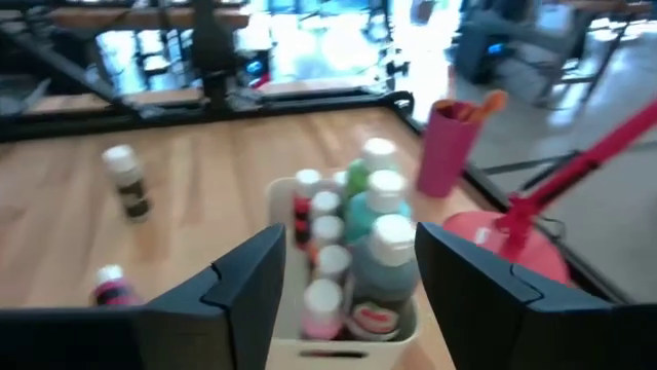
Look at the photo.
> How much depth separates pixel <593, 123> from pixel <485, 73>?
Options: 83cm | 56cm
56cm
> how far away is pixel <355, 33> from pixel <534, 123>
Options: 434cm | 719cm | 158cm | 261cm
261cm
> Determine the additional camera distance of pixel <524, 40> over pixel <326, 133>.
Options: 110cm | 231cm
231cm
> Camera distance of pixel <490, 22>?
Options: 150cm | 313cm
313cm
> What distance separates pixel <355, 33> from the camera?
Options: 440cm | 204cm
440cm
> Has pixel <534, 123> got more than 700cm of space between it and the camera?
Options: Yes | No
No
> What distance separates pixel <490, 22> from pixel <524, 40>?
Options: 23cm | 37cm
37cm
